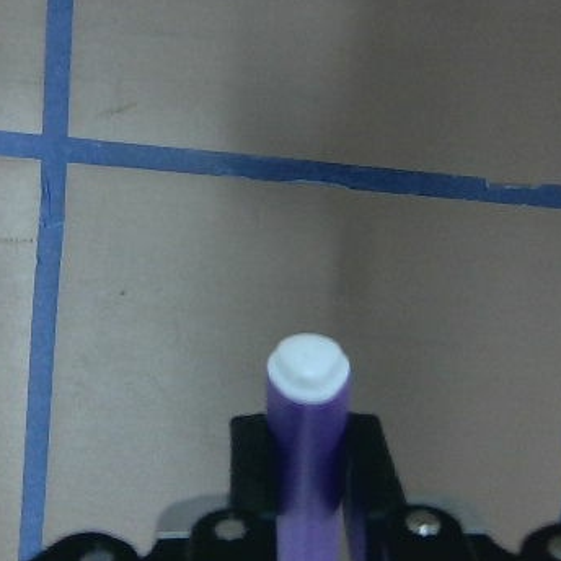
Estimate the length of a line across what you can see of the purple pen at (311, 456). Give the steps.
Physical size ~ 1.2 cm
Endpoints: (278, 456), (341, 456)
Size in the image = 341 - 278 = 63 px
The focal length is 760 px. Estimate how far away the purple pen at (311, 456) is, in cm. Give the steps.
Distance = focal length * physical size / size in the image = 760 * 1.2 / 63 = 14.5 cm
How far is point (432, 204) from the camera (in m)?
0.310
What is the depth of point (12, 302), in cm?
31.7
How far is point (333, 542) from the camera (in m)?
0.151
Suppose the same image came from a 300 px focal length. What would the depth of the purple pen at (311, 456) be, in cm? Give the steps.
Distance = focal length * physical size / size in the image = 300 * 1.2 / 63 = 5.7 cm
